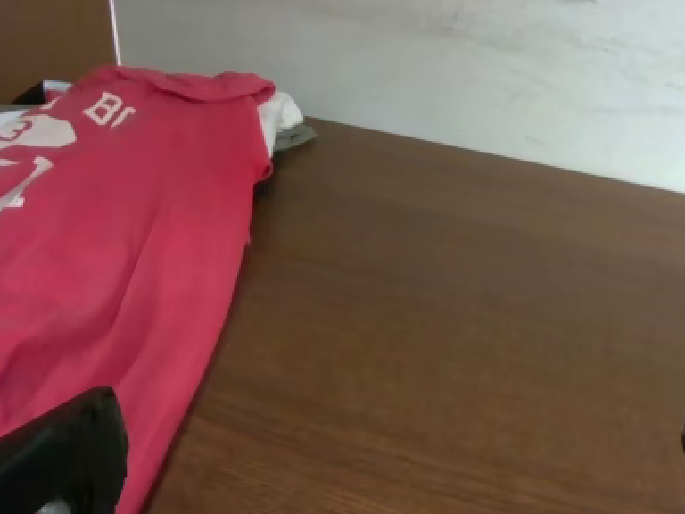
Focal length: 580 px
How far in front of the tool tip does the red cloth at x=13, y=306 sit along the gripper's axis, ignoring sideways offset?
about 186 millimeters
Sideways distance, fingertips to the red cloth at x=13, y=306?
215 millimeters to the left
